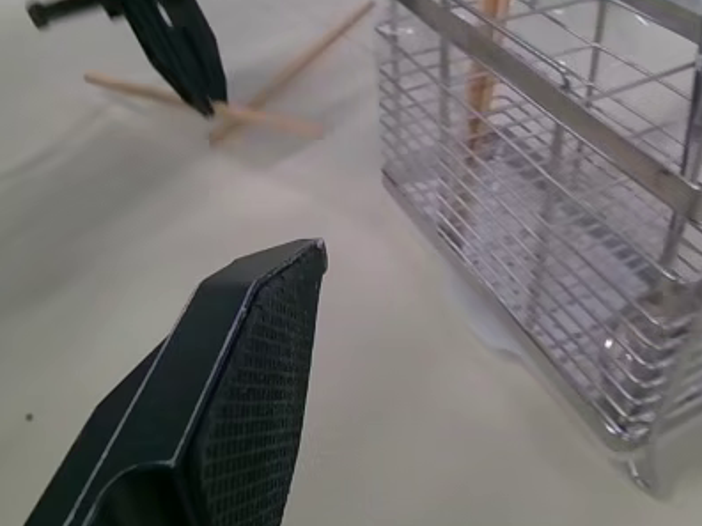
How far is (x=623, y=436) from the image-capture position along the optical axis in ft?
0.871

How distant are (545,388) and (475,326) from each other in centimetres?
4.4

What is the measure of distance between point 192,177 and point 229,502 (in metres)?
0.363

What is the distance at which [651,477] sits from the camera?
0.844ft

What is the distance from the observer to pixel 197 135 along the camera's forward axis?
44.6cm

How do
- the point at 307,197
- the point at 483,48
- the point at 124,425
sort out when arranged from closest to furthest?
the point at 124,425 → the point at 483,48 → the point at 307,197

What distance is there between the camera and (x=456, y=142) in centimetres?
31.2

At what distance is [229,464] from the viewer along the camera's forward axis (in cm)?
6.6

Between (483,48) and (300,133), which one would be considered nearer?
(483,48)

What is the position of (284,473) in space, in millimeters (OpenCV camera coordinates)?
(-7, 24, 83)

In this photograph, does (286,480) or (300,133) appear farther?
(300,133)

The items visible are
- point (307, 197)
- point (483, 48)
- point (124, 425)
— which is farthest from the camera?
point (307, 197)

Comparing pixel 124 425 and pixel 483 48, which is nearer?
pixel 124 425

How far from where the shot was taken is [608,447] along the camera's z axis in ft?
0.885

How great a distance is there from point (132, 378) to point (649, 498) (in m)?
0.238

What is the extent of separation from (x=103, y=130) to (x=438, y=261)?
0.782ft

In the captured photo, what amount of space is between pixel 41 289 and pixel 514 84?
250 mm

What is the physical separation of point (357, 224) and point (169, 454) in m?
0.321

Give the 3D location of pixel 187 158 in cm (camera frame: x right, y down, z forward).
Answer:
(-9.7, -6.3, 42.7)

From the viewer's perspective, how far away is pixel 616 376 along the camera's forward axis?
275mm

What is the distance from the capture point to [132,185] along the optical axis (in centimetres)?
41.1

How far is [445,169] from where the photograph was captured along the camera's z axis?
1.110 feet

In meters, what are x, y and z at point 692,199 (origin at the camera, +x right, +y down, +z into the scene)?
(0.090, -0.017, 0.176)
